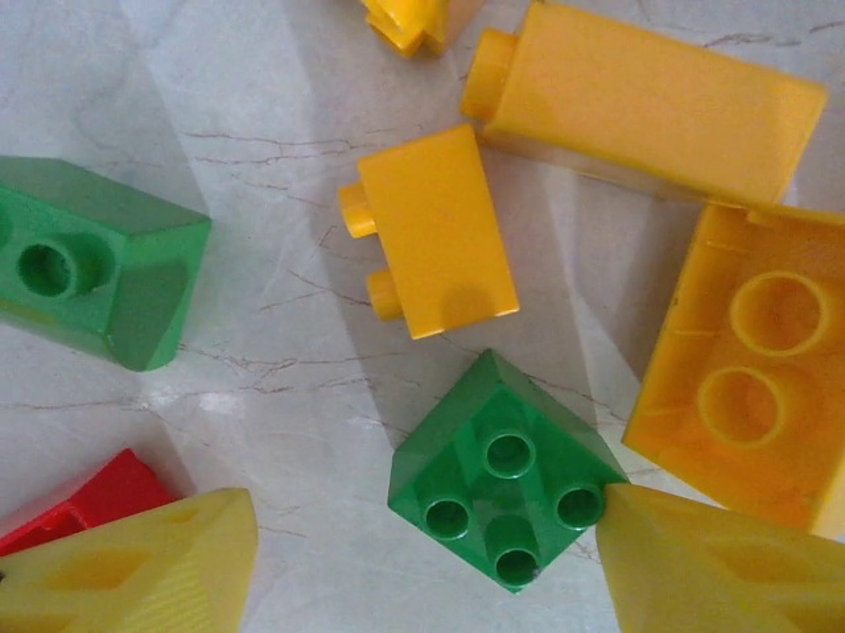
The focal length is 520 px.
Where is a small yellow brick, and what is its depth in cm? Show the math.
Position in the image: (436, 231)
Endpoints: (400, 146), (452, 328)
Span in the image = √((452 - 400)² + (328 - 146)²) = 189 px
Physical span ≈ 3.1 cm
Distance from the camera = focal length × physical span / span in the image = 520 × 3.1 / 189 = 8.5 cm
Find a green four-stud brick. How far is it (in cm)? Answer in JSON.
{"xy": [505, 467], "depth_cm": 8.7}
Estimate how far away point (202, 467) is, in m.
0.11
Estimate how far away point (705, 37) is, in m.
0.09
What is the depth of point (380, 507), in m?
0.12
